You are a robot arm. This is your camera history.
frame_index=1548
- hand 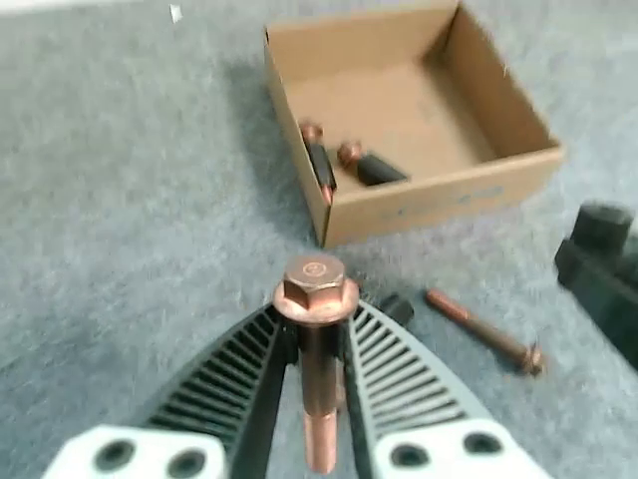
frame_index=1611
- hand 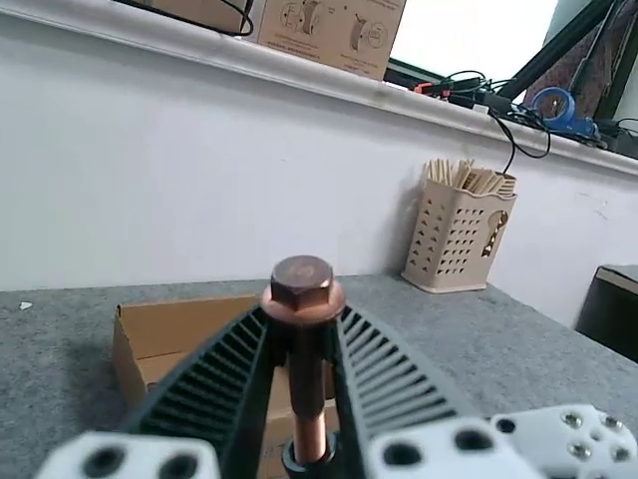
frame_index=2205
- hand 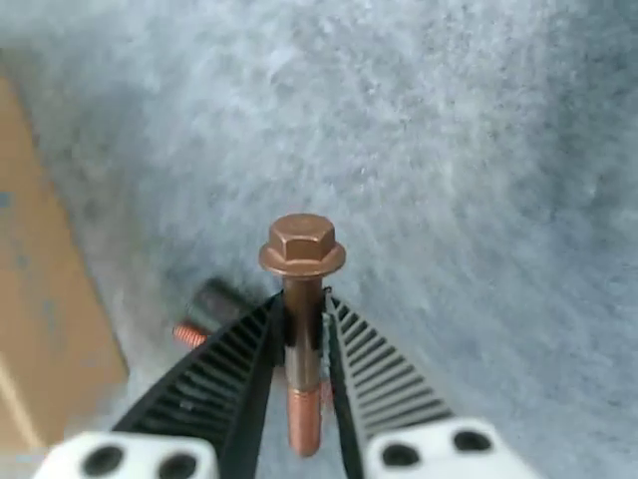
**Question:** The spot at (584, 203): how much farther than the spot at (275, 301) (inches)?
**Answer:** 0.9 inches

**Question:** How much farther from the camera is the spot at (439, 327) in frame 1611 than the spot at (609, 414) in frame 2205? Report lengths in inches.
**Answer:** 17.0 inches

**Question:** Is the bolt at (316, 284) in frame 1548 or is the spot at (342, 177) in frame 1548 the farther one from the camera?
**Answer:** the spot at (342, 177) in frame 1548

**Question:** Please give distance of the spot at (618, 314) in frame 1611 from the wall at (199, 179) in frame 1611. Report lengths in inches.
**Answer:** 41.9 inches

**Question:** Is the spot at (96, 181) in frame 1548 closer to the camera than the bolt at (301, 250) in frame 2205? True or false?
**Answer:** false

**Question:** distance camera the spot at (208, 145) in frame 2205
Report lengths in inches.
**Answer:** 6.6 inches

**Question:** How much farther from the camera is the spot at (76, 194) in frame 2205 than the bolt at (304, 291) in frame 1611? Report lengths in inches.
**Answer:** 2.9 inches

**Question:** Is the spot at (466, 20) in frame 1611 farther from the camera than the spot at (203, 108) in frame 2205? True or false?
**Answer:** true

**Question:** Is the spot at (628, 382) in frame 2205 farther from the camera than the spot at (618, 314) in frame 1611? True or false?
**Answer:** false

